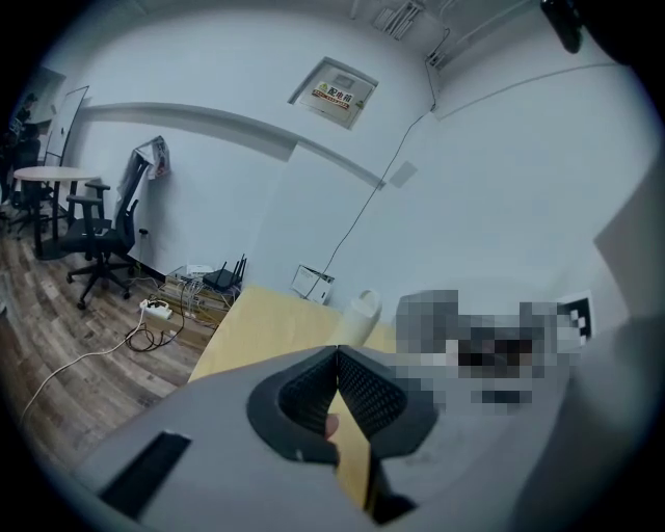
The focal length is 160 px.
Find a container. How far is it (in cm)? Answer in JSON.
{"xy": [362, 316], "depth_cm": 24.0}
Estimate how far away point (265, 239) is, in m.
1.00
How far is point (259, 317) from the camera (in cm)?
36.7
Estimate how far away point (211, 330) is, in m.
0.83
